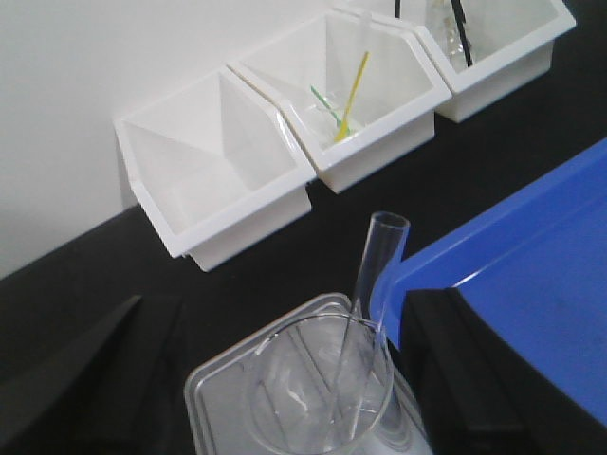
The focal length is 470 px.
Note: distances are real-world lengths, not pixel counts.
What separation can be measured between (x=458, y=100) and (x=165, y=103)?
341mm

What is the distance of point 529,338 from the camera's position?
1.012ft

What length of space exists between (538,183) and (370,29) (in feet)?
0.831

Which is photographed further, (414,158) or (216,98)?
(216,98)

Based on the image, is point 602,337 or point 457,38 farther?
point 457,38

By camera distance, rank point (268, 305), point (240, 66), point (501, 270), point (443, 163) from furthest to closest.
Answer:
point (240, 66), point (443, 163), point (268, 305), point (501, 270)

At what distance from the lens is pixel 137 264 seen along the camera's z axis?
523 mm

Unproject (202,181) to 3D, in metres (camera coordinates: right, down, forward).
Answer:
(-0.115, -0.032, 0.599)

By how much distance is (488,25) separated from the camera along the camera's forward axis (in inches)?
22.37

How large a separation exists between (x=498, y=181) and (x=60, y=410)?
423mm

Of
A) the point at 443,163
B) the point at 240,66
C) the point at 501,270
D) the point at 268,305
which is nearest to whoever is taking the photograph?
the point at 501,270

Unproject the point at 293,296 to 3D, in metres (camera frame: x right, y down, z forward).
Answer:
(0.001, 0.079, 0.407)

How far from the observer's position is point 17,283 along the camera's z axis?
58.1cm

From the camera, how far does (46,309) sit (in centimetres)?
52.1

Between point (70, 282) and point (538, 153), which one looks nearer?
point (538, 153)

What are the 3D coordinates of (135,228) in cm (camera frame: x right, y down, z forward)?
(-19.5, 2.8, 58.1)

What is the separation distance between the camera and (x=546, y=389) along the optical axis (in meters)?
0.076

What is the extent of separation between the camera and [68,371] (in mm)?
78

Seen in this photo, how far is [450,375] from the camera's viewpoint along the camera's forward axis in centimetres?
8.1

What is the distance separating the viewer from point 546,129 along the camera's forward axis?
0.455 meters

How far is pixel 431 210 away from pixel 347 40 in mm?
253

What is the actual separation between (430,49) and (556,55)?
0.193 meters

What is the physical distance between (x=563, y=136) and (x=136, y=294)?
1.470ft
